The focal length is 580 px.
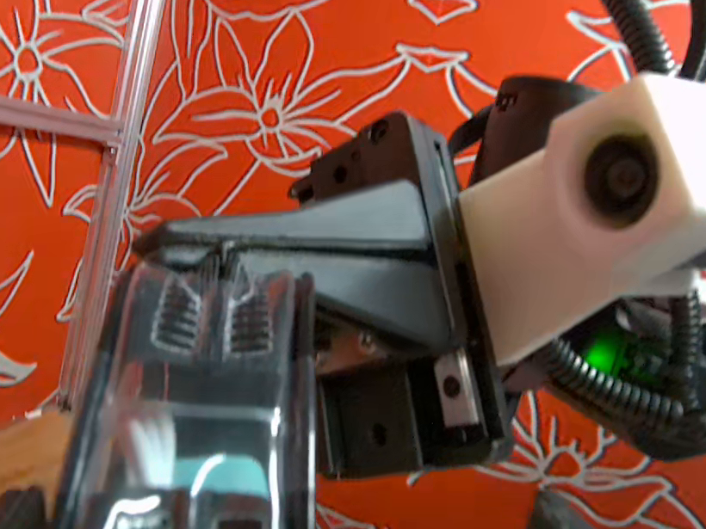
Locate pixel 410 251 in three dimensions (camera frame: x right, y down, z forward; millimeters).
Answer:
(15, -4, 161)

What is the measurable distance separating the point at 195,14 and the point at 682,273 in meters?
0.817

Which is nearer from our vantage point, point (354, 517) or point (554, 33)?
point (554, 33)

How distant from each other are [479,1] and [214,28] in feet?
1.231

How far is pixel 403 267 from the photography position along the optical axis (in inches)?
6.12

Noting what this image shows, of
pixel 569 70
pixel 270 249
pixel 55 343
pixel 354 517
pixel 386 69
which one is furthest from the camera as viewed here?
pixel 55 343

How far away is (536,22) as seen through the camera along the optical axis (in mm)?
681

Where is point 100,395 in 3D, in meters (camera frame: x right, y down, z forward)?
(-0.035, 0.017, 0.079)

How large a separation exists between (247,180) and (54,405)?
0.433 metres

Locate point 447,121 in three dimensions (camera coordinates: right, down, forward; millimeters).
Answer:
(114, -169, 718)

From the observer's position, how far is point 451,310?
160 millimetres

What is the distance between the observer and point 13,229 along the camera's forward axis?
28.41 inches

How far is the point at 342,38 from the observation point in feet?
2.472

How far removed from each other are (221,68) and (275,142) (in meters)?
0.140

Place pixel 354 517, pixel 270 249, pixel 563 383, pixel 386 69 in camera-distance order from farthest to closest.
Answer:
pixel 354 517, pixel 386 69, pixel 563 383, pixel 270 249

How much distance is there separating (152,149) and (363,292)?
0.796 m

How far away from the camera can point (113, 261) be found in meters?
0.875

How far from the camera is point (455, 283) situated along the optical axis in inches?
6.55

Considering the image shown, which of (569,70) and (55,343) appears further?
(55,343)

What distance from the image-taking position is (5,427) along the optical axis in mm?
771

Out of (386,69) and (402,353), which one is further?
(386,69)

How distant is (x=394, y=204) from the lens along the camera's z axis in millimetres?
162

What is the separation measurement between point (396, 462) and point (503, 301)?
53mm
